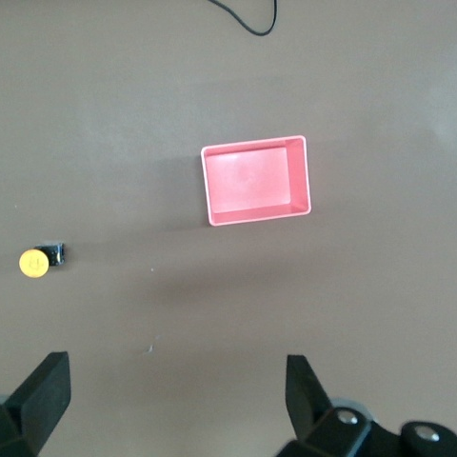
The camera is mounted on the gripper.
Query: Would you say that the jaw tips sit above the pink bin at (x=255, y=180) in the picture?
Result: no
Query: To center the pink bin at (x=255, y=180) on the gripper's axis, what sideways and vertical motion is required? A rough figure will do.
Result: 9 centimeters to the right, then 9 centimeters up
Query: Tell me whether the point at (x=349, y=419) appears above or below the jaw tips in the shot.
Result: below
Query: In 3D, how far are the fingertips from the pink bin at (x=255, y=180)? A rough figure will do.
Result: 44 centimeters
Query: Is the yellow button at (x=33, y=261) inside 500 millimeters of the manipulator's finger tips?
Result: yes
